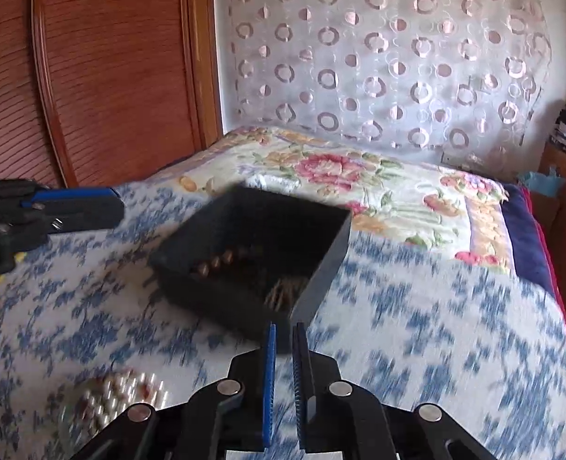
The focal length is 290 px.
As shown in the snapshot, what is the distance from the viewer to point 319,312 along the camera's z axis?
231 millimetres

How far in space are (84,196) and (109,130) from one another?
99.7cm

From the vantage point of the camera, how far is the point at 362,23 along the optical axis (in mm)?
1491

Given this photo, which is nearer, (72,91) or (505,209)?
(72,91)

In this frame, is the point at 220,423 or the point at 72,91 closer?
the point at 220,423

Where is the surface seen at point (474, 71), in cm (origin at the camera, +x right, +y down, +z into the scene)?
(121.3, -106.2, 133.8)

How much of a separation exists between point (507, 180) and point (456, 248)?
1438mm

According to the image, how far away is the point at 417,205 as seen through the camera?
920 millimetres

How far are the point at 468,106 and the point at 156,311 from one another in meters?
2.045

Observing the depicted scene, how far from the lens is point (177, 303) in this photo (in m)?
0.235

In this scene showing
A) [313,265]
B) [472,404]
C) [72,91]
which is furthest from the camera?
[72,91]

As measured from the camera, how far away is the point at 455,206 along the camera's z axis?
36.08 inches

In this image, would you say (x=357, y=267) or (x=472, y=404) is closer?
(x=472, y=404)

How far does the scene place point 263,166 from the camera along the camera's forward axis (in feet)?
3.842

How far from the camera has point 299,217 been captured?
10.82 inches

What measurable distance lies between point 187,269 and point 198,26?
2.182 m

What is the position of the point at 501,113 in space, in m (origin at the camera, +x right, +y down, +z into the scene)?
(1.420, -0.817, 1.376)

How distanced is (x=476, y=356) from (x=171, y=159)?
132.1cm

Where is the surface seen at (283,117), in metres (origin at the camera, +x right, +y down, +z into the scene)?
(0.005, -0.878, 2.131)

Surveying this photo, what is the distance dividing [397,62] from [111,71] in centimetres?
164.5

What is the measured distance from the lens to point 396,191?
1.003 meters

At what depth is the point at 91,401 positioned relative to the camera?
0.454ft

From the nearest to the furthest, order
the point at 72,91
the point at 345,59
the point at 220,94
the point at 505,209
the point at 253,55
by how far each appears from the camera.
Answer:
the point at 72,91 → the point at 505,209 → the point at 345,59 → the point at 253,55 → the point at 220,94
